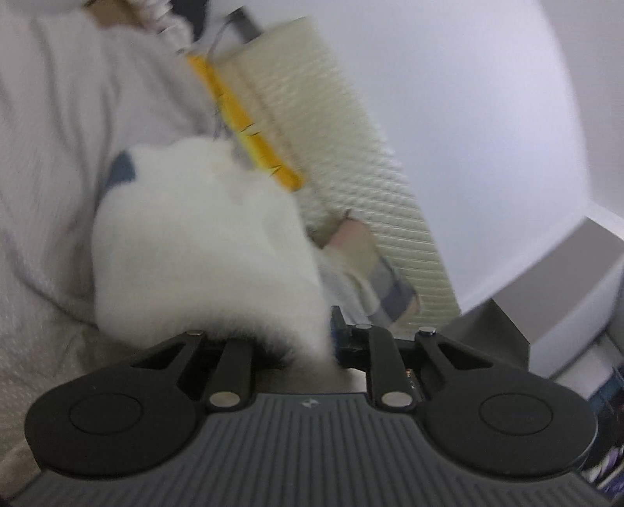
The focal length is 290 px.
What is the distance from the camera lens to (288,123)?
1.12 meters

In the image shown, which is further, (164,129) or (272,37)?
(272,37)

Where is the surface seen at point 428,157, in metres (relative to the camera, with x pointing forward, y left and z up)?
(1.320, -0.571, 0.445)

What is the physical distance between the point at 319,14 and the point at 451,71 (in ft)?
2.26

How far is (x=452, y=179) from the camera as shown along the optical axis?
1379 millimetres

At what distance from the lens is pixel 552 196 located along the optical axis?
4.850ft

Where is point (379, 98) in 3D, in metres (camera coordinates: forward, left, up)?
(1.188, -0.306, 0.680)

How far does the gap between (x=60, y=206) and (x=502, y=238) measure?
1.98 meters

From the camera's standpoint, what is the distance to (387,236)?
135.3 centimetres

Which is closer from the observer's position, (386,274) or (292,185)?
(292,185)

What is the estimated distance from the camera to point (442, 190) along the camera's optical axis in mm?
1397

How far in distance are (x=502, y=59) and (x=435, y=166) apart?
0.78 meters

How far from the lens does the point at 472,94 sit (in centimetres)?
119.2

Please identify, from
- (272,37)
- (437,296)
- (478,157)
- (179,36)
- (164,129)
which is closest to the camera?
(164,129)

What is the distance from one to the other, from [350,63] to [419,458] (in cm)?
137.9

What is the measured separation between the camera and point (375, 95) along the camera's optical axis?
1181 mm

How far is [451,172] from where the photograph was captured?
4.468 ft

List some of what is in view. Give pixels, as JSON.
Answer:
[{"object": "fluffy white garment", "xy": [203, 249]}]
